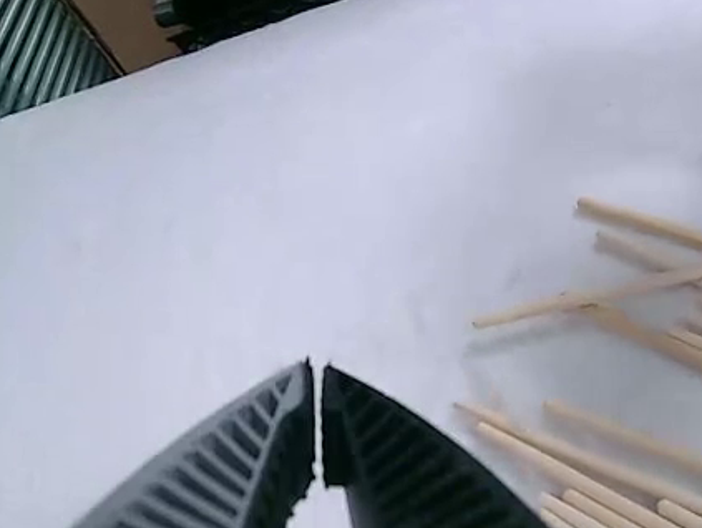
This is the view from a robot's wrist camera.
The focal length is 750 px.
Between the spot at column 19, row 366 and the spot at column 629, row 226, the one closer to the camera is the spot at column 629, row 226.
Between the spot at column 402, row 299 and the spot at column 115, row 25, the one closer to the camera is the spot at column 402, row 299.
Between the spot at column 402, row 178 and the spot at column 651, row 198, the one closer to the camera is the spot at column 651, row 198.
